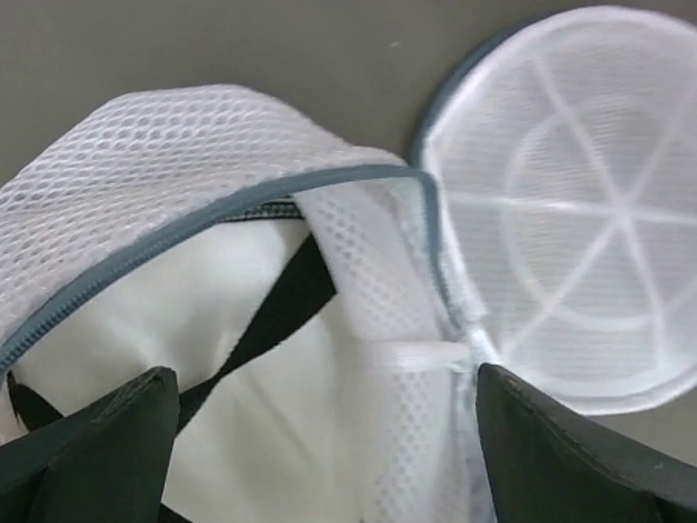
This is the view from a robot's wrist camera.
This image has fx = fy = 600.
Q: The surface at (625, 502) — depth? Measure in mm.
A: 73 mm.
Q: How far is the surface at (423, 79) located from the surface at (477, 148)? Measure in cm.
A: 3.5 cm.
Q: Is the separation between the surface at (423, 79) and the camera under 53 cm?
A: Yep.
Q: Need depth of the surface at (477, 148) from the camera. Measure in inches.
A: 9.2 in.
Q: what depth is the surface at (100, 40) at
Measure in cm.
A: 22.3 cm.
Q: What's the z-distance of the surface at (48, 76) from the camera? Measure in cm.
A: 22.0 cm.
